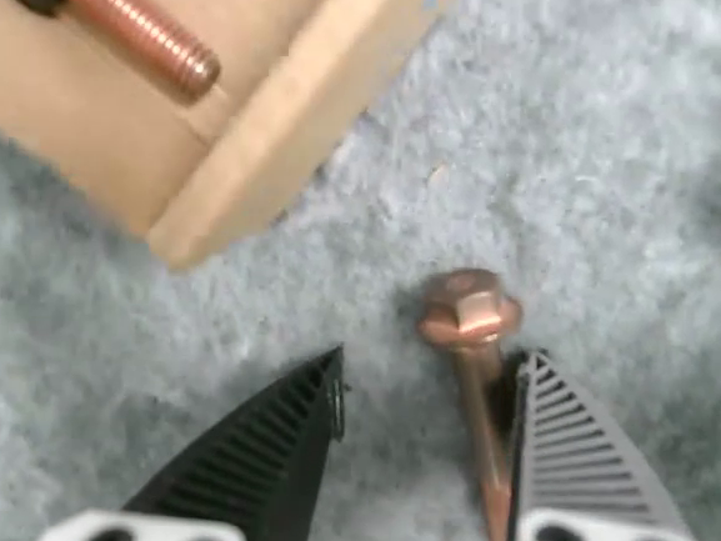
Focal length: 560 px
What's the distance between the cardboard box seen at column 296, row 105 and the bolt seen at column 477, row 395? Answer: approx 3.1 inches
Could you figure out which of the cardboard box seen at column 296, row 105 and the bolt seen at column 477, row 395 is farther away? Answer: It would be the bolt.
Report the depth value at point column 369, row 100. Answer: Around 4.1 inches.
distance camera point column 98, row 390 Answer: Roughly 5.4 inches from the viewpoint.
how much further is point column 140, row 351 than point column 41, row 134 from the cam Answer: Roughly 2.3 inches.
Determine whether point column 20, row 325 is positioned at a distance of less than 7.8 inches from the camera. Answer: Yes
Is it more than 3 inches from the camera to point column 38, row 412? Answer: Yes
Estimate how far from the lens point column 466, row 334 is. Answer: 4.3 inches from the camera.
